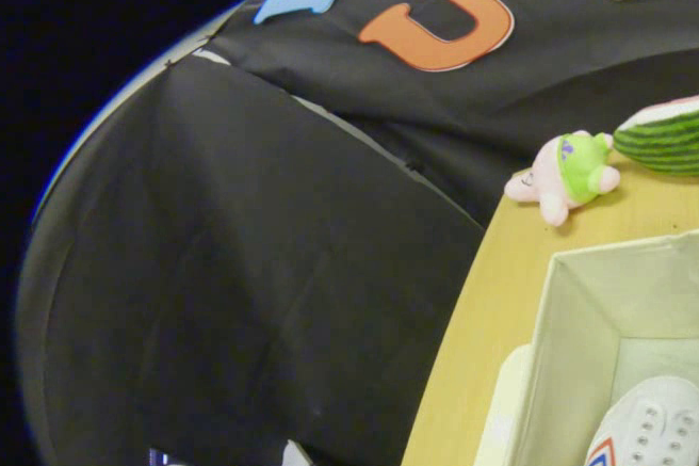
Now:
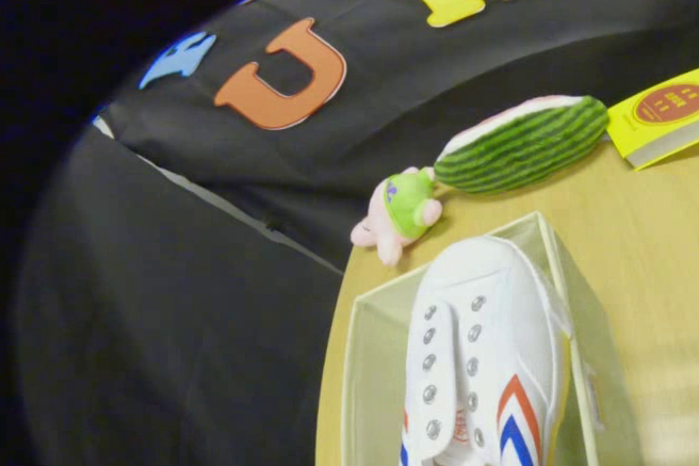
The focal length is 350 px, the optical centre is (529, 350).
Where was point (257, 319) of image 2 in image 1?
[380, 255]
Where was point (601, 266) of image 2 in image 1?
out of view
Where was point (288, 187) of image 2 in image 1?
[437, 128]
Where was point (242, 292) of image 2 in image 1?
[369, 226]
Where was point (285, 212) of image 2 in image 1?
[429, 153]
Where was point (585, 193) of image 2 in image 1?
out of view
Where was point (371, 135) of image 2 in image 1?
[540, 90]
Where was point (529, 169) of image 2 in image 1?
out of view
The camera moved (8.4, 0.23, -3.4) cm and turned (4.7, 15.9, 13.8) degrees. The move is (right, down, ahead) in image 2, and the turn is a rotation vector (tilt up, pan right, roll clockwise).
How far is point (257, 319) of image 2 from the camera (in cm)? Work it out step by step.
Match in image 1: (380, 255)
Lens distortion: too large to triangulate
Estimated depth: about 75.5 cm
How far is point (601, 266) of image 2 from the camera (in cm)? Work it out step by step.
Match in image 1: out of view, so can't triangulate
Estimated depth: about 41.3 cm
